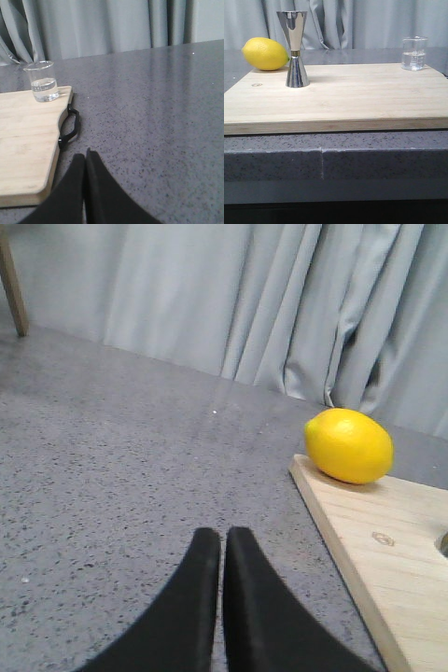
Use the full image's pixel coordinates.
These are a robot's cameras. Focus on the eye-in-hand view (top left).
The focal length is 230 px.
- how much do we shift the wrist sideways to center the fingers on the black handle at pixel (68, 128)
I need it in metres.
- It's 0.026 metres left.
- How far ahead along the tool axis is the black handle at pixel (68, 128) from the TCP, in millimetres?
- That'd be 210 millimetres.
